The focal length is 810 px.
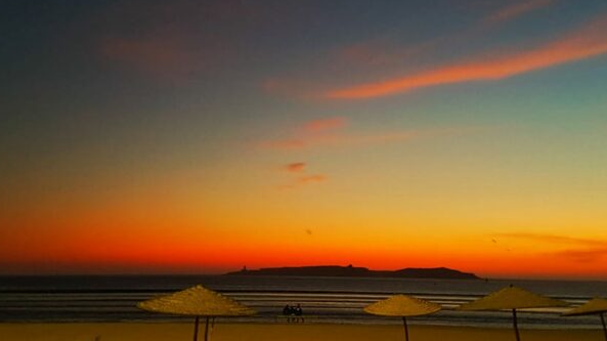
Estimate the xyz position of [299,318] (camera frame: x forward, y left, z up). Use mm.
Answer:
(50270, 260, -9202)

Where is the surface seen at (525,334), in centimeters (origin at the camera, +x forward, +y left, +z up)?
(3795, -1031, -762)

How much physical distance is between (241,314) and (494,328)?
108 ft

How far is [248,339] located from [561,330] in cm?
1860

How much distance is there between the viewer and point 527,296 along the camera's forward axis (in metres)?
14.1

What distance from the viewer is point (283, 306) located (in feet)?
260

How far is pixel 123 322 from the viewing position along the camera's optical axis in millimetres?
44005

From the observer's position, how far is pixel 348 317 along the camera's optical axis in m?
58.3

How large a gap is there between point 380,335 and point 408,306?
18.3m

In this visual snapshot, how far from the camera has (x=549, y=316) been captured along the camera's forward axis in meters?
58.1

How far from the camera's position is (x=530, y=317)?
187ft

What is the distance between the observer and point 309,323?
149ft

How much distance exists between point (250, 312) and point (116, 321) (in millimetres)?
37743

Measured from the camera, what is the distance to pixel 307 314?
61.3m

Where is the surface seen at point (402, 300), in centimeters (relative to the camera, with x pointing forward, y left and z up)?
(1798, -219, -288)

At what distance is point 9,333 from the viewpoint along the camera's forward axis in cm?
3258
